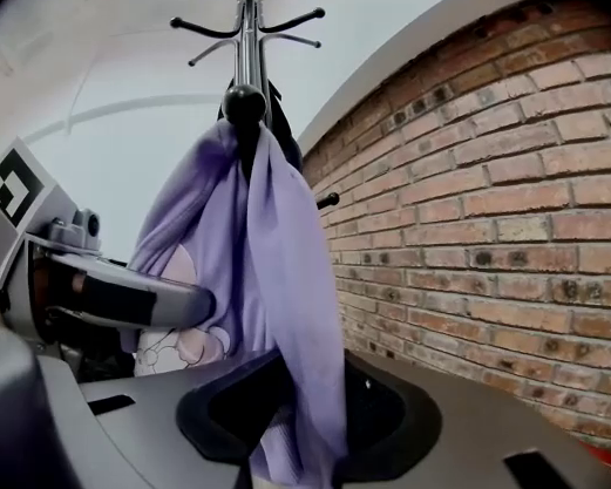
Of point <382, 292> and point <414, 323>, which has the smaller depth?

point <414, 323>

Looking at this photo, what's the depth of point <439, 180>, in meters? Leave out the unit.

0.368

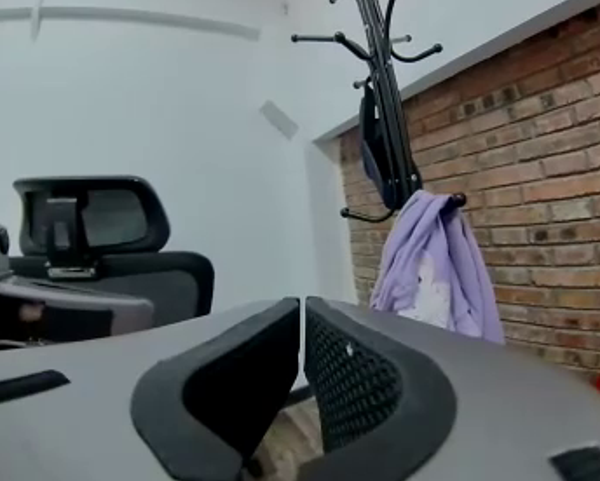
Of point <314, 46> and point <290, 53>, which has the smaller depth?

point <314, 46>

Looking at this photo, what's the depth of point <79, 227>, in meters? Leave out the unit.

0.380

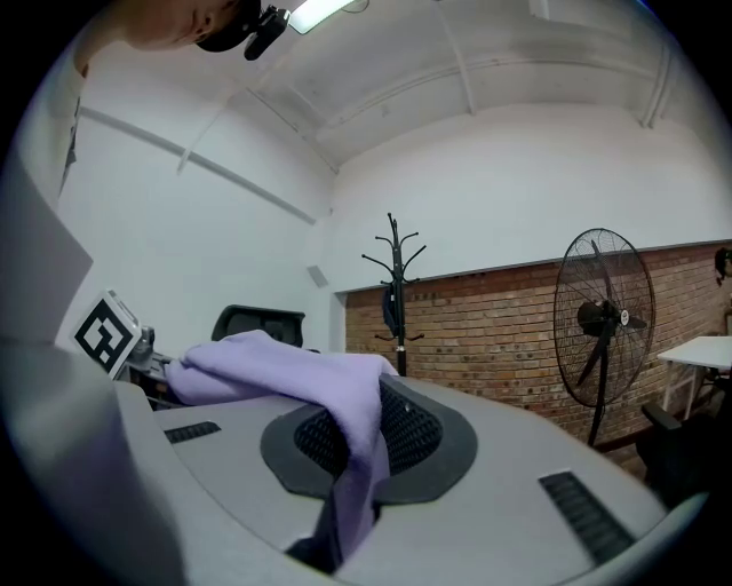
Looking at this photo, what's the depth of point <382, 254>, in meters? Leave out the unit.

1.369

